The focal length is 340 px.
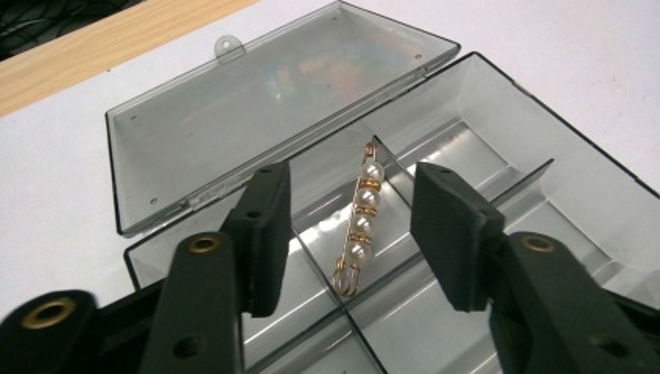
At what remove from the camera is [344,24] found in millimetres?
242

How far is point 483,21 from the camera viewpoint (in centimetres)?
23.9

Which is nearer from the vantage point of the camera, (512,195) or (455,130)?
(512,195)

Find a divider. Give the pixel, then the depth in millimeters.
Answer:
(322, 273), 160 millimeters

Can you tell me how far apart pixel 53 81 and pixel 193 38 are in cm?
12.7

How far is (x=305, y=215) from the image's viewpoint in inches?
7.03

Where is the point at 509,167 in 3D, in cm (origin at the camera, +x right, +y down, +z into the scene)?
(9.8, -1.1, 18.3)

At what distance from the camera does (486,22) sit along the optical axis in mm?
238

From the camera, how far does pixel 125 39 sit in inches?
11.46

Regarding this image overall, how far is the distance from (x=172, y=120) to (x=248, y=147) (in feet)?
0.186

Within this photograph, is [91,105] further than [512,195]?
Yes

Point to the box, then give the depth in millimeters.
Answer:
(547,117), 148 millimeters

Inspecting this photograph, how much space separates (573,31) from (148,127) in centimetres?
28.9

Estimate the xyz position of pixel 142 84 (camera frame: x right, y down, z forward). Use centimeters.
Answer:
(-13.1, -7.2, 23.5)

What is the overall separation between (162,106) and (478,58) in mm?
189

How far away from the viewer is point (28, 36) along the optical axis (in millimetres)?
1402

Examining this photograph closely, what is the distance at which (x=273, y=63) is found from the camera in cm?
23.1

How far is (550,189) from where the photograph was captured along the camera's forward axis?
0.169 metres

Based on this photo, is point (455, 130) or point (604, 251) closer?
point (604, 251)
